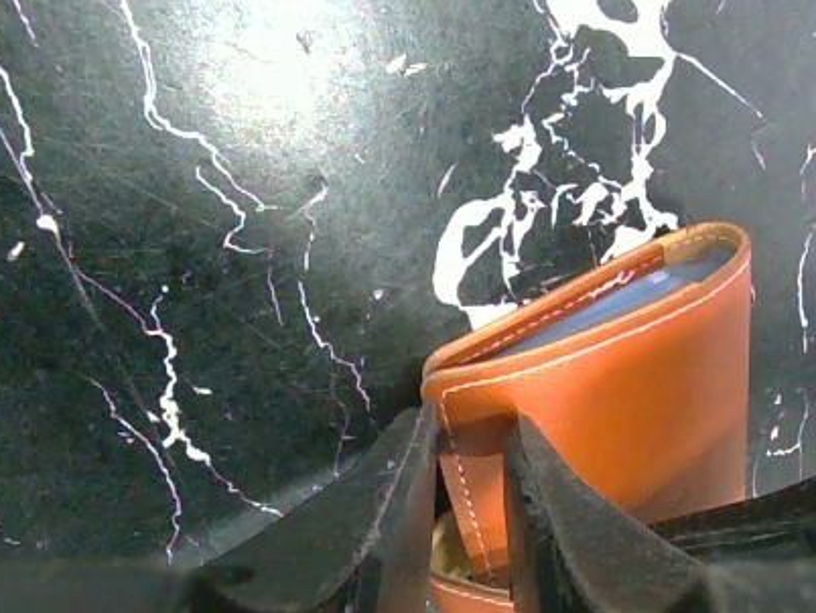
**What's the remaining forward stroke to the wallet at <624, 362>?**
It's 0.4 inches.

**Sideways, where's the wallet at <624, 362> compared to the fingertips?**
Should be 1.2 inches to the right.

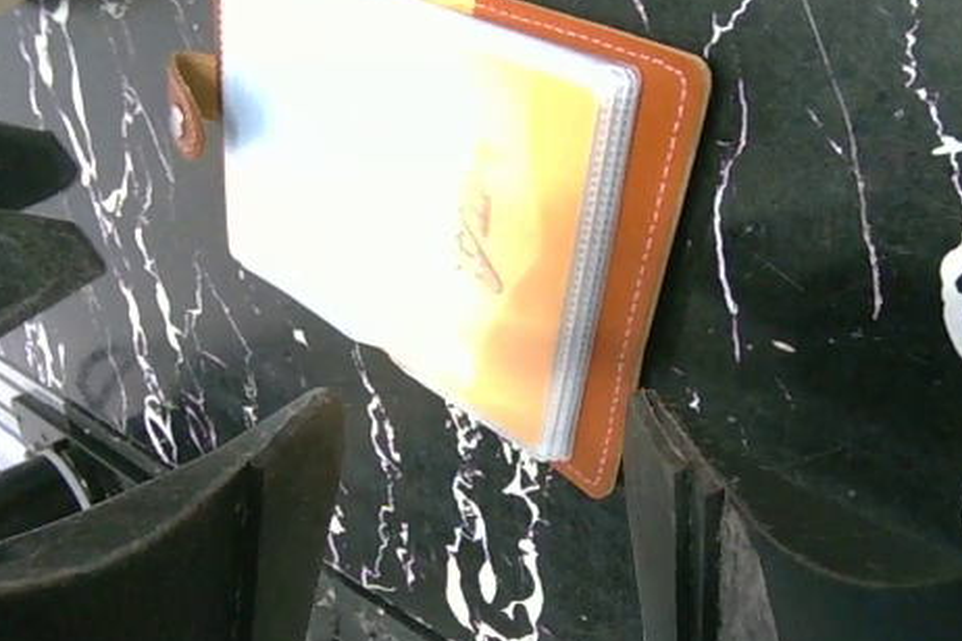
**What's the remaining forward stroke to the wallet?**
It's 2.3 inches.

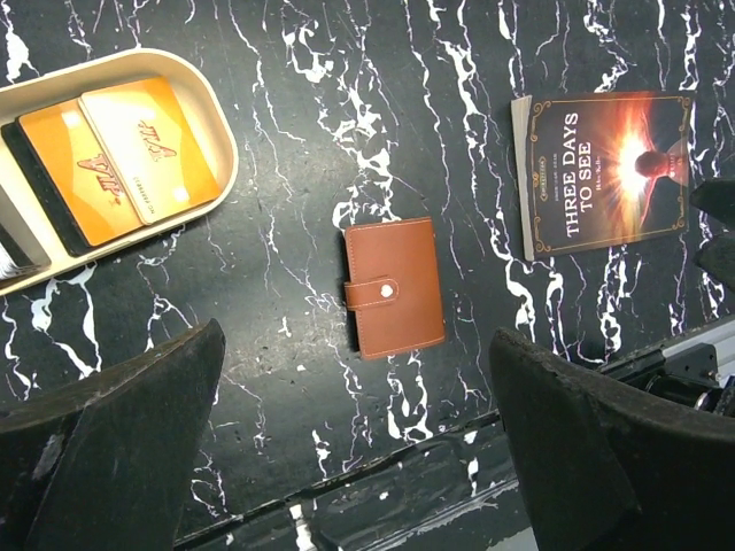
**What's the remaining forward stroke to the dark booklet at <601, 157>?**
It's 11.1 inches.

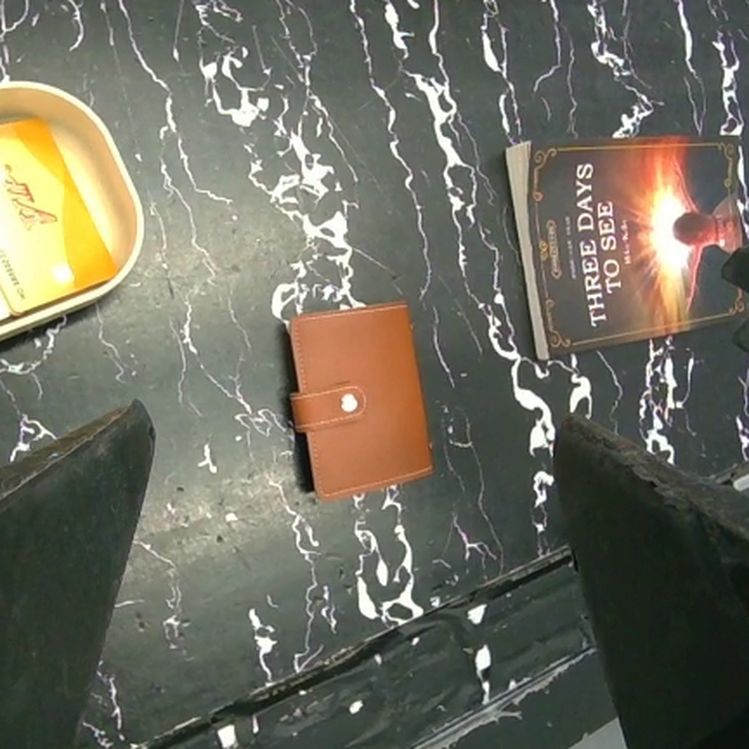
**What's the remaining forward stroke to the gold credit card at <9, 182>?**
It's 7.0 inches.

